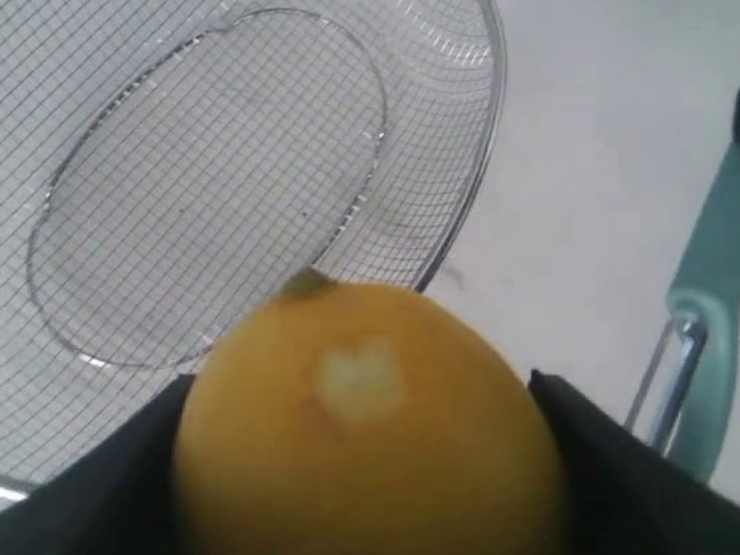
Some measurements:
| sensor-to-point at (352, 344) distance (centimetres) | 9.1 |
| viewer distance to the point at (186, 452) (centimetres) | 9.1 |
| farther object (the point at (16, 485) | the point at (97, 292)) | point at (97, 292) |
| depth order the point at (71, 72) vs the point at (583, 485) - farther | point at (71, 72) |
